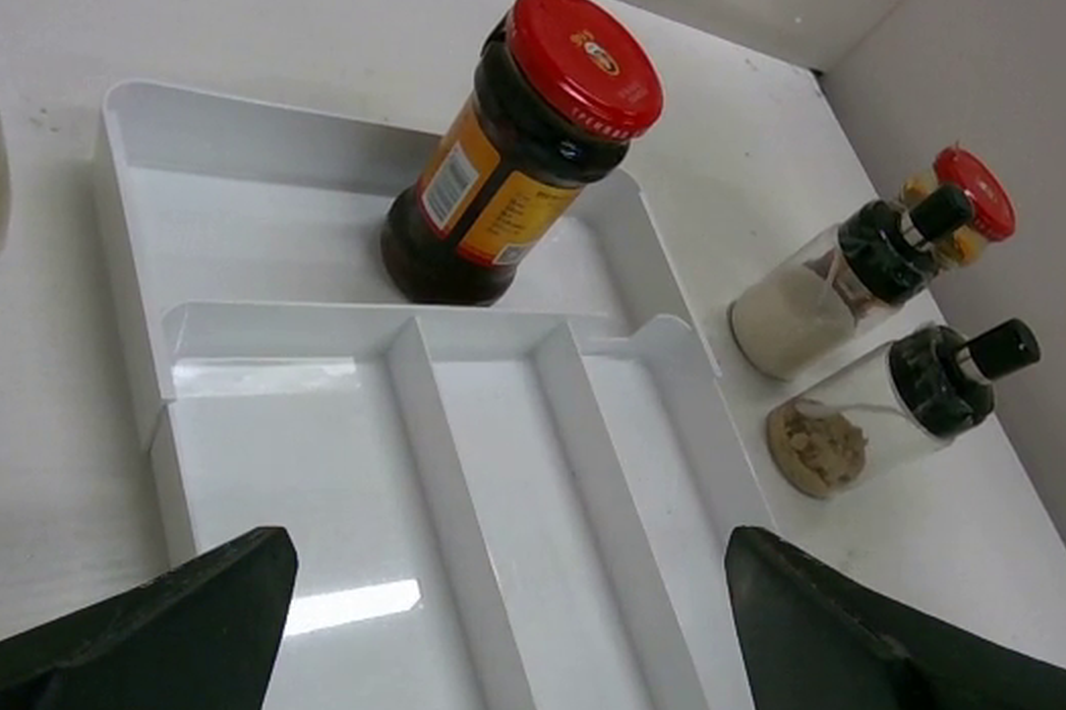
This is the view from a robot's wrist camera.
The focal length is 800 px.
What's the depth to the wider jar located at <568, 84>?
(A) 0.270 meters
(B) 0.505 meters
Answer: (A) 0.270 meters
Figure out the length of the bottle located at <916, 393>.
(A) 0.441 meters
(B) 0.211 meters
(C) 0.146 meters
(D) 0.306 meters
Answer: (C) 0.146 meters
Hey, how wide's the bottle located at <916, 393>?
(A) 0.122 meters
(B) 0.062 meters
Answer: (B) 0.062 meters
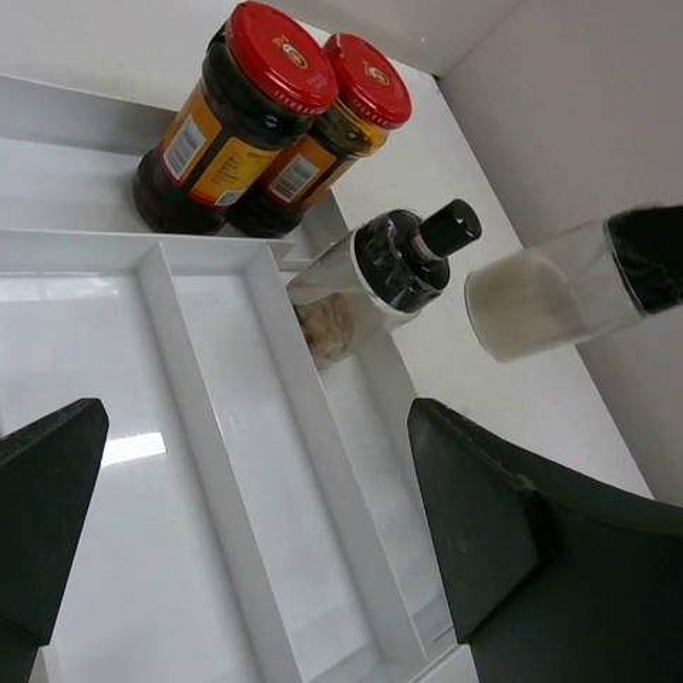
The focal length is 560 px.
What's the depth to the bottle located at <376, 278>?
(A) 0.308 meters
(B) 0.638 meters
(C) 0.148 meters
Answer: (A) 0.308 meters
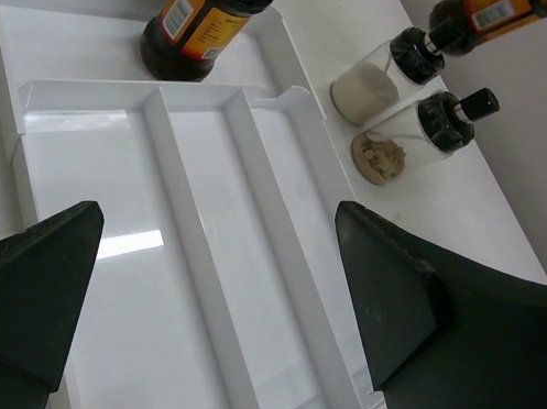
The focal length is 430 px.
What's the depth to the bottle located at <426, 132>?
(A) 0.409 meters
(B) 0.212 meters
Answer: (A) 0.409 meters
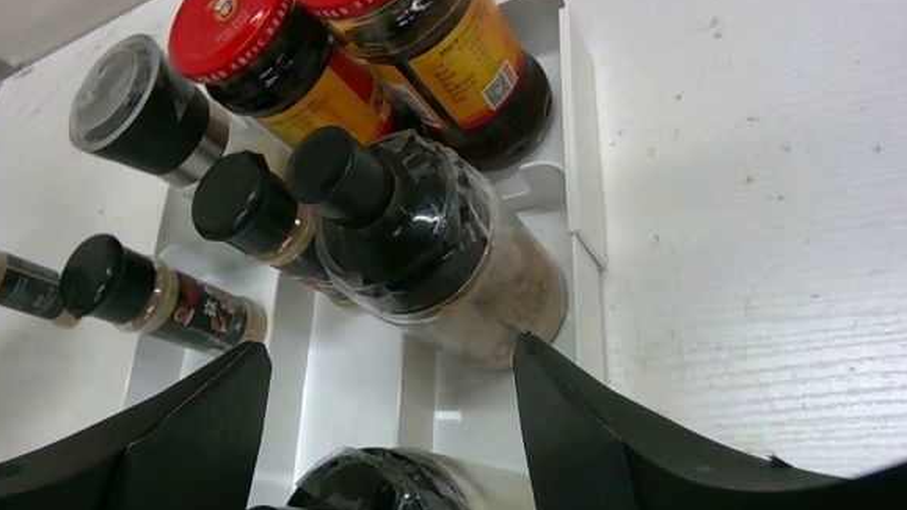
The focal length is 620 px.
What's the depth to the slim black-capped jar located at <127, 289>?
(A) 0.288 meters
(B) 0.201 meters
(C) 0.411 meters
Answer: (A) 0.288 meters
